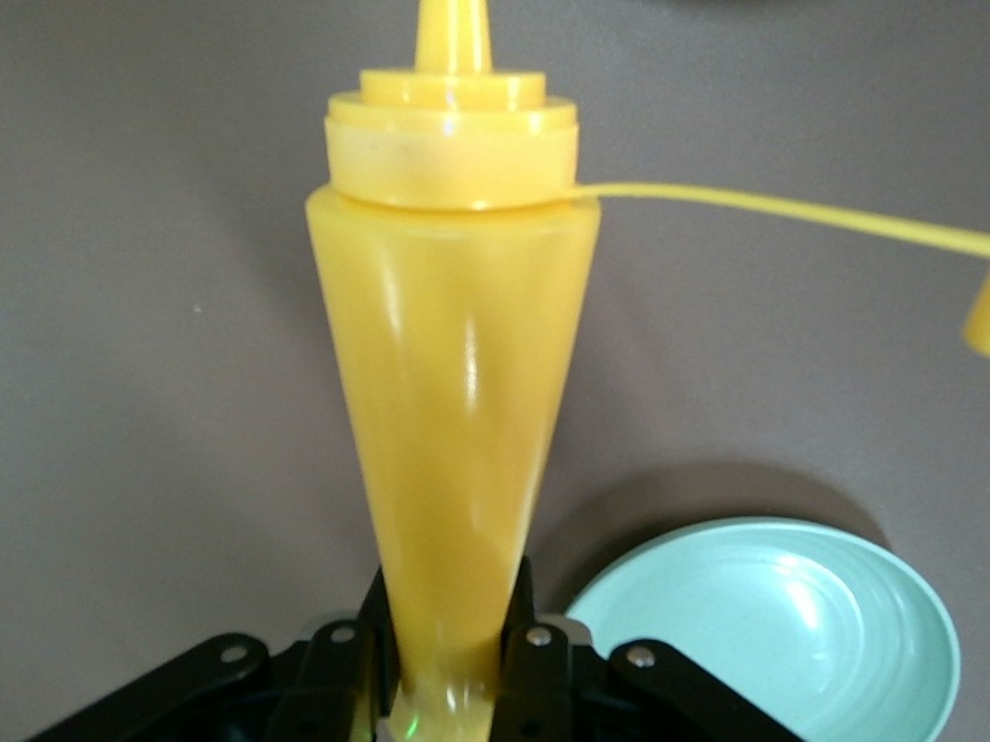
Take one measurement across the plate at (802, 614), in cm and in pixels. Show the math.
Real size ≈ 17.1 cm
Edges: (628, 554), (957, 690)
Apparent size = sqrt((957 - 628)^2 + (690 - 554)^2) = 356 px
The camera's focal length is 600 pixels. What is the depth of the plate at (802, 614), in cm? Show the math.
Distance = focal length * real size / apparent size = 600 * 17.1 / 356 = 28.8 cm
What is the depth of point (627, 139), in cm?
23.5
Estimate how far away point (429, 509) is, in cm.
10.7
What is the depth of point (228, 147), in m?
0.243
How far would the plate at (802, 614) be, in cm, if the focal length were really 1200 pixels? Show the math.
Distance = focal length * real size / apparent size = 1200 * 17.1 / 356 = 57.6 cm
